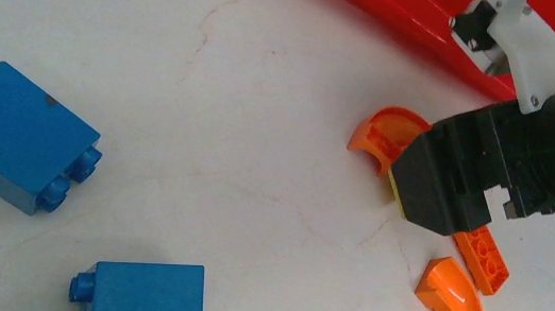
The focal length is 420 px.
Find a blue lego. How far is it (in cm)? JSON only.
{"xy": [153, 299], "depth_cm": 15.1}
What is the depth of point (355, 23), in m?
0.32
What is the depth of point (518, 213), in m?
0.21
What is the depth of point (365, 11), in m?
0.32
